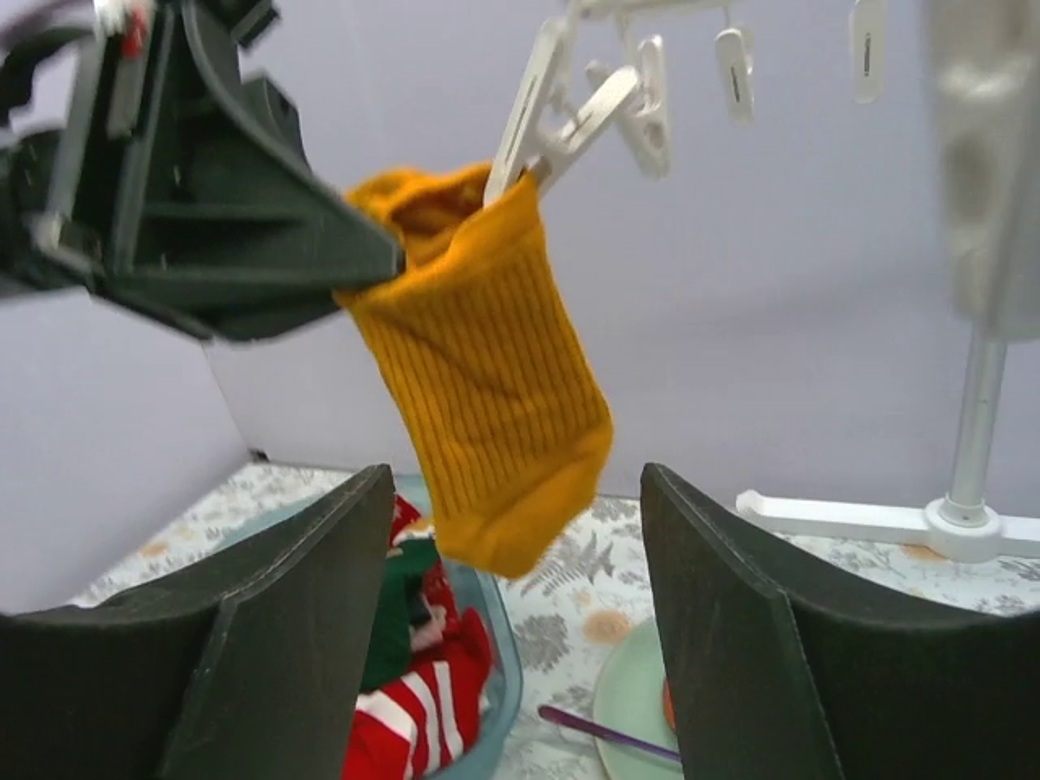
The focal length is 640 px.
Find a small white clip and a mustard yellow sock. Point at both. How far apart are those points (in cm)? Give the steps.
Small white clip: pixel (550, 153), depth ≈ 17.3 cm
Mustard yellow sock: pixel (472, 337), depth ≈ 18.4 cm
Gap across the image ≈ 5.4 cm
Depth gap = 18.4 − 17.3 = 1.1 cm
Total distance = √(gap across the image² + depth gap²) = √(5.4² + 1.1²) = 5.5 cm
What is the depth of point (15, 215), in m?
0.215
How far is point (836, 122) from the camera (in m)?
0.492
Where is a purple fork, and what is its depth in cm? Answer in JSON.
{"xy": [546, 710], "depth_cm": 45.1}
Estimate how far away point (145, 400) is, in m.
0.832
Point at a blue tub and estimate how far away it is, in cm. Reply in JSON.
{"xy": [475, 589], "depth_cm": 53.0}
